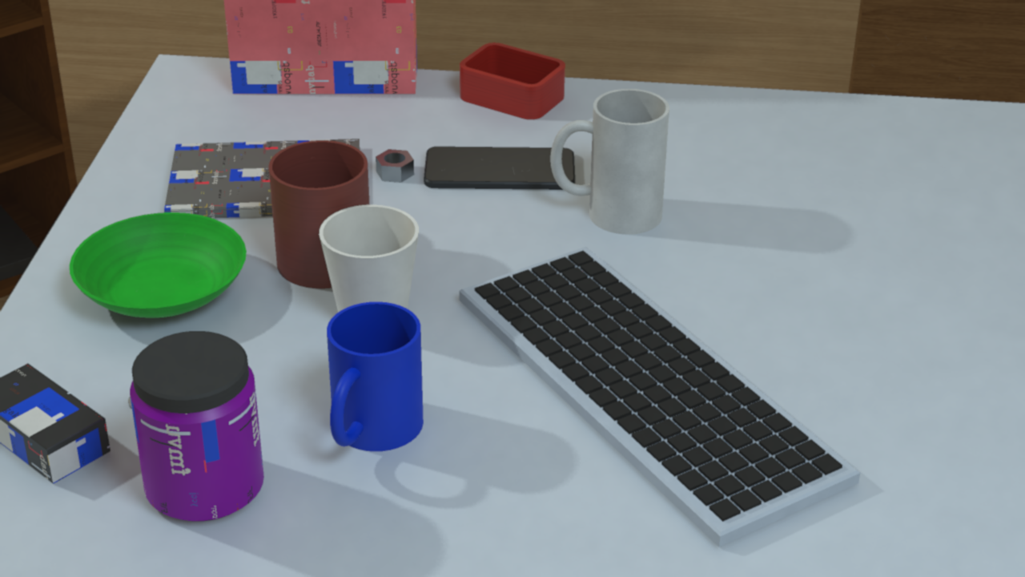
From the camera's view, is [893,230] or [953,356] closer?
[953,356]

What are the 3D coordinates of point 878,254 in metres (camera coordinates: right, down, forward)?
(0.325, -0.030, 1.523)

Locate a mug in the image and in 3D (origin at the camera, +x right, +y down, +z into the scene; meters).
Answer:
(312, 204), at (-0.166, -0.070, 1.424)

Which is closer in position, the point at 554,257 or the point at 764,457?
the point at 764,457

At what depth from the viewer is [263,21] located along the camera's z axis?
67.57 inches

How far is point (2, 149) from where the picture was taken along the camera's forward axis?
100.44 inches

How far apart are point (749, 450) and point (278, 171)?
48.0cm

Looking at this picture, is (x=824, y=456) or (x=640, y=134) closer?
(x=824, y=456)

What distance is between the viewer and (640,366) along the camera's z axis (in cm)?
136.0

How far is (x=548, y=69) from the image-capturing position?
175.9cm

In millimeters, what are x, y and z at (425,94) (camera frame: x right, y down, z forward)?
(-90, -200, 1766)

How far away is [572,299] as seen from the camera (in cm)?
143.1

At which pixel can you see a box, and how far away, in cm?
(49,425), 126.2 cm

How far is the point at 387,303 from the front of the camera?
4.258 feet

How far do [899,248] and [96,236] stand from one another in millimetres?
708

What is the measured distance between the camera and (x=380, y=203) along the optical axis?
1588mm

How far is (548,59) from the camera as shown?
1.75 metres

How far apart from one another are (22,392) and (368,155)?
0.48 m
